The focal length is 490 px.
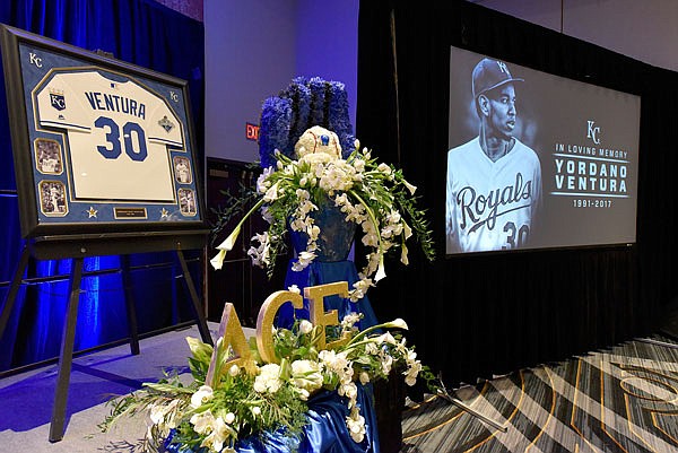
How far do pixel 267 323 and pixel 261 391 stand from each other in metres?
0.18

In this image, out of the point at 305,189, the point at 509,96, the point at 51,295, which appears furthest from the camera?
the point at 509,96

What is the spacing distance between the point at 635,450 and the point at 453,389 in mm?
978

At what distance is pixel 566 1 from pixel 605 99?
4.77 ft

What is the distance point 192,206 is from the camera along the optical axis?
2.25 meters

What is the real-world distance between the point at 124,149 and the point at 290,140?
0.67m

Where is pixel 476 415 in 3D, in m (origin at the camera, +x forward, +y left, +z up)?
(2.61, -0.73, -1.00)

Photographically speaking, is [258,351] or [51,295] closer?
[258,351]

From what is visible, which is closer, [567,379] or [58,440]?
[58,440]

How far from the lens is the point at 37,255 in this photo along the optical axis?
1613mm

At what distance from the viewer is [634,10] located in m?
4.55

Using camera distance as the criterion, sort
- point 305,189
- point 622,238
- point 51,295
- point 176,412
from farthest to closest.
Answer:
point 622,238 > point 51,295 > point 305,189 > point 176,412

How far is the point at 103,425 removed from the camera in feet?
3.76

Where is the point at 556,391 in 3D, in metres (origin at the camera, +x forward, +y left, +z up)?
(3.01, -1.34, -1.01)

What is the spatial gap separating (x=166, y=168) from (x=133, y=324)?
845mm

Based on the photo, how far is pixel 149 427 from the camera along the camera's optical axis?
3.63 ft

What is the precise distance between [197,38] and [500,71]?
2159mm

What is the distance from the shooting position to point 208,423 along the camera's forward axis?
3.14 ft

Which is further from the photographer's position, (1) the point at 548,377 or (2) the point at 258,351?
(1) the point at 548,377

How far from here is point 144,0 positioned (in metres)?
3.19

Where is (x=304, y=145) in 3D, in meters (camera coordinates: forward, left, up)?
(1.82, 0.13, 0.30)

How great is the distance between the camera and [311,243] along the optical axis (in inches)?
59.0

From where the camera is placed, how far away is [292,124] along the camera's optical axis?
6.76 feet
